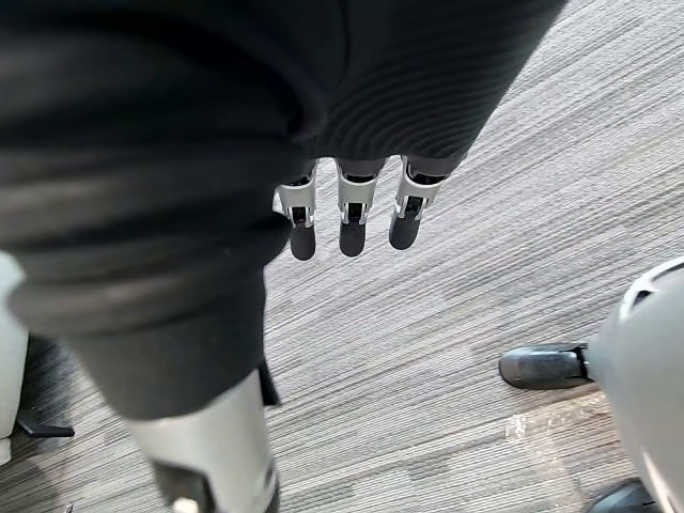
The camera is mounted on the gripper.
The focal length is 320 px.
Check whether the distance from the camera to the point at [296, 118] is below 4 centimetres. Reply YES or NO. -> NO.
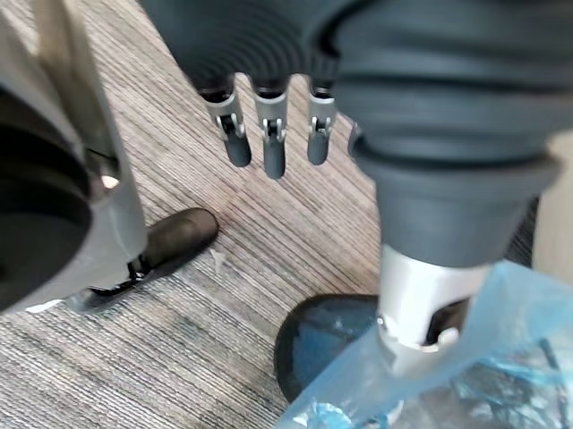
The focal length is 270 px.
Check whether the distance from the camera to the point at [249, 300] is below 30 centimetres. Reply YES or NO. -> NO.
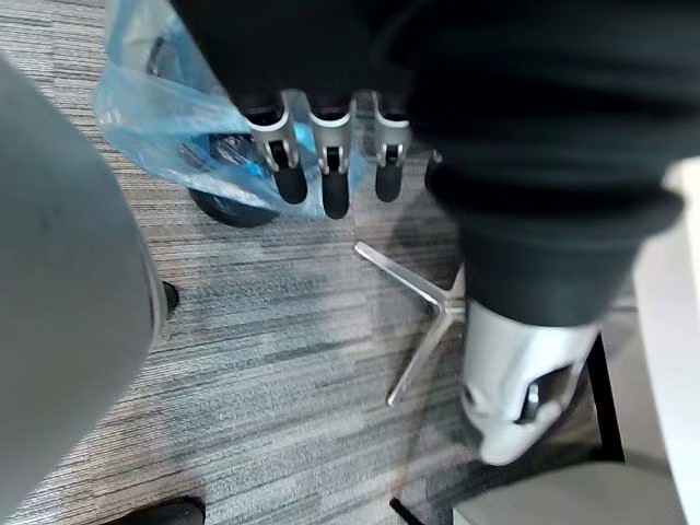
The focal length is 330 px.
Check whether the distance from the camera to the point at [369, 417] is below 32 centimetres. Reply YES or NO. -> NO.
